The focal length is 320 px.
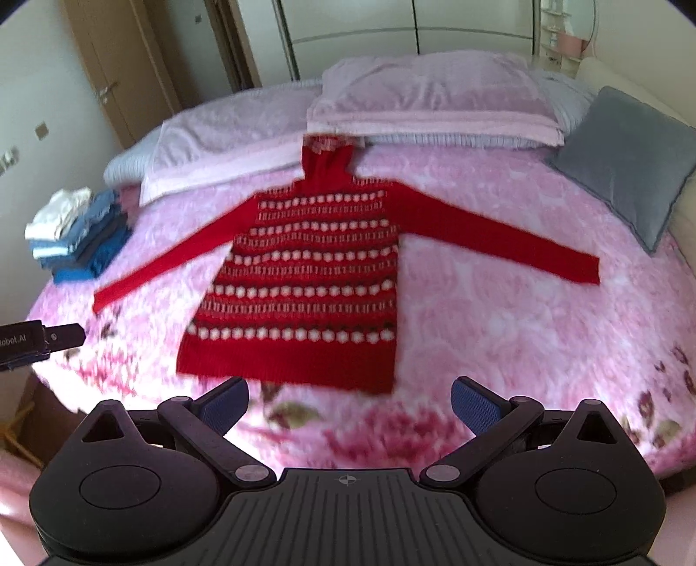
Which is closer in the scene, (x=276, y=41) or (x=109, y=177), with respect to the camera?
(x=109, y=177)

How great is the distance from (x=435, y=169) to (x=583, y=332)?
1.868 feet

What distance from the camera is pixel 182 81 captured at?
2.518m

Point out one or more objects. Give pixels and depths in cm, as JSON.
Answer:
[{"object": "pillows", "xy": [426, 96], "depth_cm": 76.4}, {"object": "sweater", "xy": [305, 279], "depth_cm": 62.1}, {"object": "bed", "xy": [522, 348], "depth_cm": 46.8}]

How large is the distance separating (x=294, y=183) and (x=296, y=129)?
183mm

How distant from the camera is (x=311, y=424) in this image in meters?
0.456

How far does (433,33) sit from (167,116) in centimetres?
208.2

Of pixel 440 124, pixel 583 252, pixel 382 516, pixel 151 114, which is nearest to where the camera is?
pixel 382 516

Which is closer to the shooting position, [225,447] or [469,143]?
[225,447]

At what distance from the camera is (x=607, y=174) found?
590 mm

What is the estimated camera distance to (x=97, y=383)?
55.8 cm

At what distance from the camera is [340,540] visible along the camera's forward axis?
1.69 inches

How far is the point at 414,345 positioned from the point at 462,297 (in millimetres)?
131

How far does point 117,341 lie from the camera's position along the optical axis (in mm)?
614

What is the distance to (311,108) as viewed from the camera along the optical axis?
84.8cm

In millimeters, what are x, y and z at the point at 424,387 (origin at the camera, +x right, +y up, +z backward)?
(119, -111, -461)

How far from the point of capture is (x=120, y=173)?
3.354 ft

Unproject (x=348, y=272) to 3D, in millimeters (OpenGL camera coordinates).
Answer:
(10, 72, -615)
